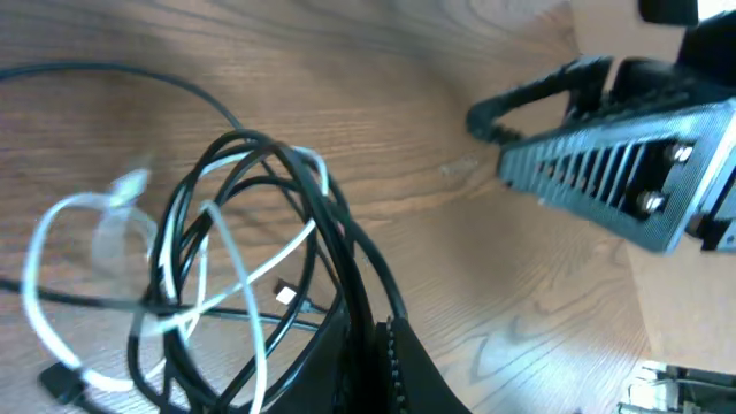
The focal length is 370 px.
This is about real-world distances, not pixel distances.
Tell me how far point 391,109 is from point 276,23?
153 mm

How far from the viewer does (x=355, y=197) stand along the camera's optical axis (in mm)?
386

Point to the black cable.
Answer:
(248,155)

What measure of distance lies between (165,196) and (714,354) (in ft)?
3.309

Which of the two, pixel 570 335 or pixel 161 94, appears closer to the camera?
pixel 161 94

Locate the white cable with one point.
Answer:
[41, 240]

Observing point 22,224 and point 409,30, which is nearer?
point 22,224

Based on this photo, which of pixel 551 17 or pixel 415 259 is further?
pixel 551 17

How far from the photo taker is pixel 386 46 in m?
0.445

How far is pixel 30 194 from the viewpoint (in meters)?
0.232

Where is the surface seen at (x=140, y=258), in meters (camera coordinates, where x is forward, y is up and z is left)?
(0.263, -0.036, 0.163)

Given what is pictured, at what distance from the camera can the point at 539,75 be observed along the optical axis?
26.71 inches

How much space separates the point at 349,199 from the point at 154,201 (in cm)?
17.4

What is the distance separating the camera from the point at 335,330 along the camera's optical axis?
8.4cm

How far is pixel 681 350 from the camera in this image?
784 mm

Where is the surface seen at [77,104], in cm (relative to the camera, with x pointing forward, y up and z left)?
(25.3, 7.1, 20.1)

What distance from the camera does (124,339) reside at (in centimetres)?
25.0

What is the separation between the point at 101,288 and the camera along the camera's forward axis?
247 mm

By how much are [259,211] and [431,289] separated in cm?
22.2
